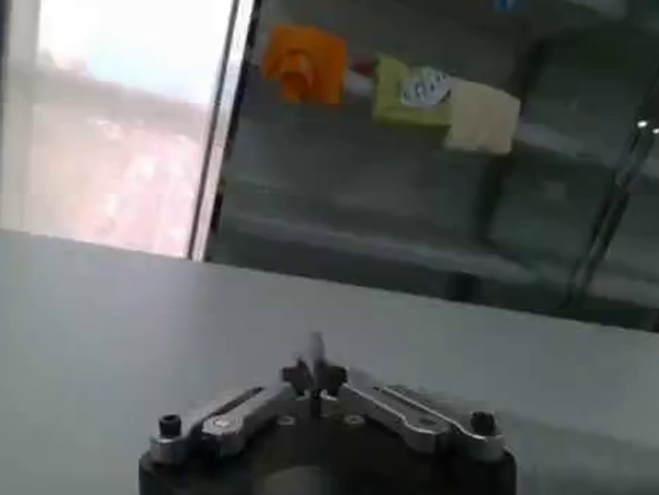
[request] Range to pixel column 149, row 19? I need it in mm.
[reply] Estimated at 1427 mm.
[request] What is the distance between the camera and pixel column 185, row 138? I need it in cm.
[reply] 154 cm, roughly.
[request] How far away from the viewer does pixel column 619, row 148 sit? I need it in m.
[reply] It's about 1.23 m away.
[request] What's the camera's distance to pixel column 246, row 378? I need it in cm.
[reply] 34 cm from the camera.
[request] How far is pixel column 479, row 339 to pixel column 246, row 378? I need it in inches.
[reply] About 12 in, straight-line.
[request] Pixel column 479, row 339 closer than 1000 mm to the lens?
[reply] yep
